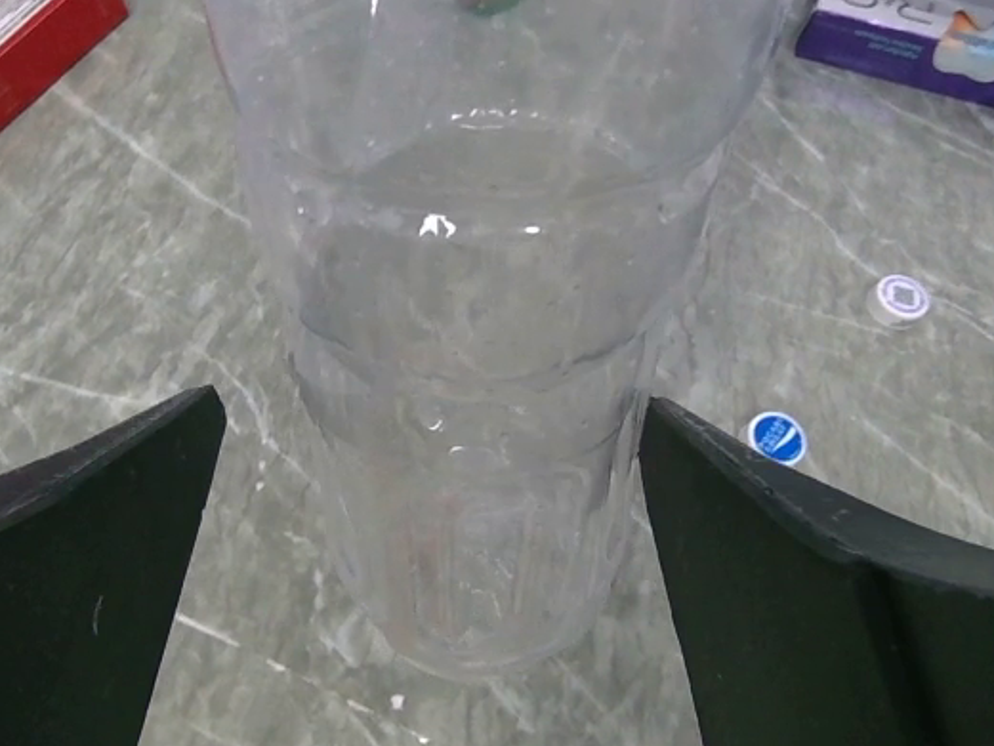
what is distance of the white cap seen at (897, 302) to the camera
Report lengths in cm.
42.0 centimetres
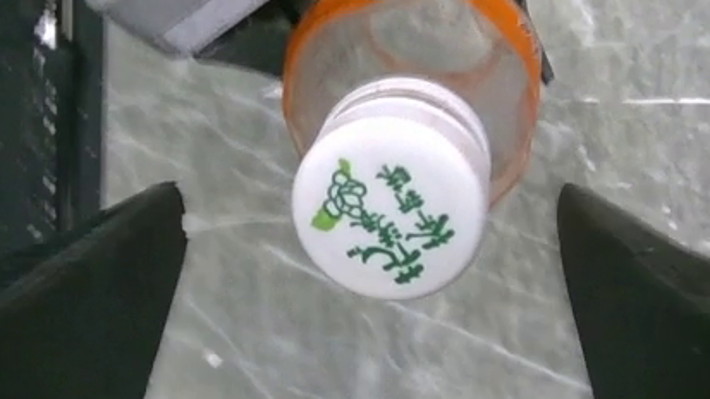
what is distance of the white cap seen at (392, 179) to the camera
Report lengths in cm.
9.7 centimetres
